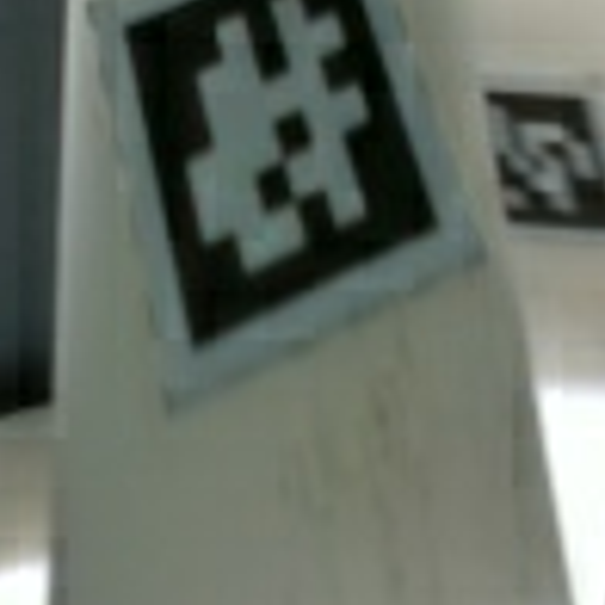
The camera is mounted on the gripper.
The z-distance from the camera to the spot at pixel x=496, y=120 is 157 mm.
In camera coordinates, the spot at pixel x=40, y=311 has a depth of 237 mm.
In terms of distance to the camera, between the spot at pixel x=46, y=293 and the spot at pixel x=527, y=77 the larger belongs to the spot at pixel x=46, y=293.
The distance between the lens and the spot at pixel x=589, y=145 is 157 mm.
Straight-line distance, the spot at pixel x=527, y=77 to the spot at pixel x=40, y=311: 127 mm.
